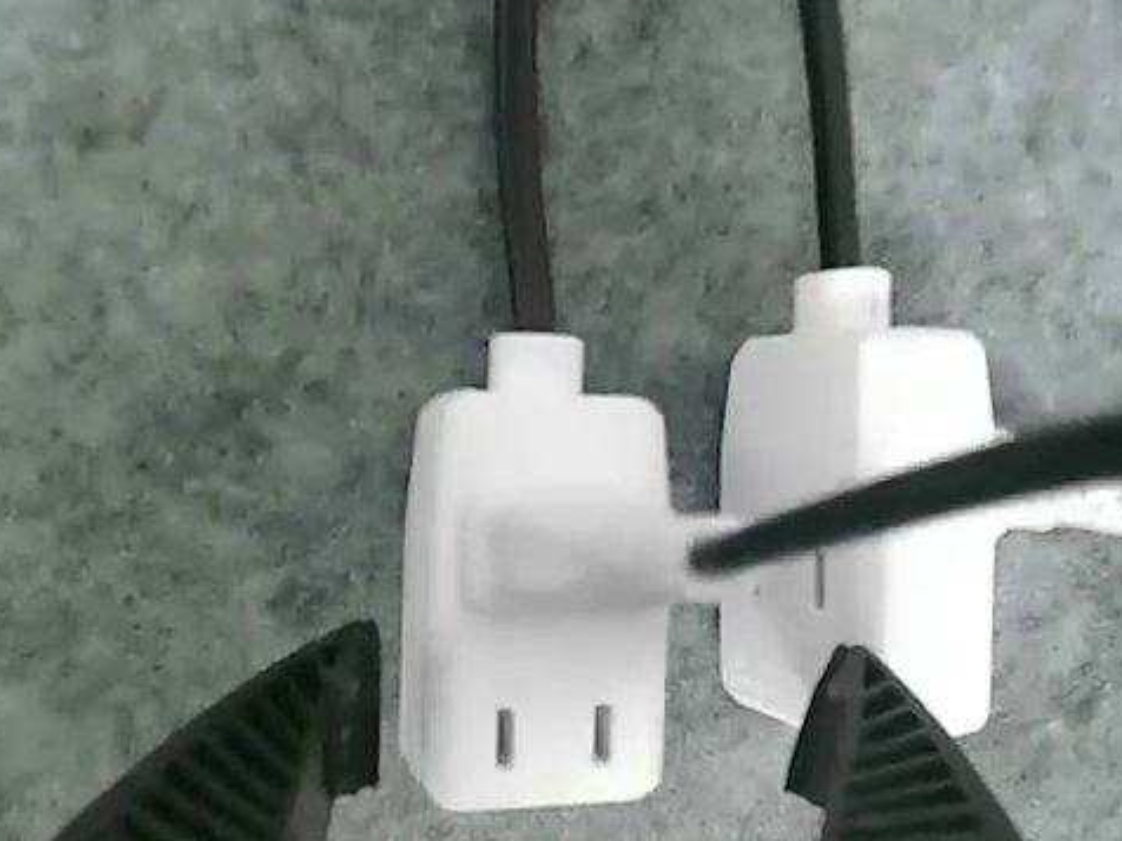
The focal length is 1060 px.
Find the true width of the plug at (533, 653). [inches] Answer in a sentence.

The physical width of the plug at (533, 653) comes out to 1.3 in.

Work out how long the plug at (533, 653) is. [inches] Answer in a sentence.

Tip to tip, the plug at (533, 653) measures about 2.3 in.

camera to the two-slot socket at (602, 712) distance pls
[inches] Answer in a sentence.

The distance between the lens and the two-slot socket at (602, 712) is 5.2 in.

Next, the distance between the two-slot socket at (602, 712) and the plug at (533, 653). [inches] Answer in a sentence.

The two-slot socket at (602, 712) and the plug at (533, 653) sit about 0.5 in from each other.

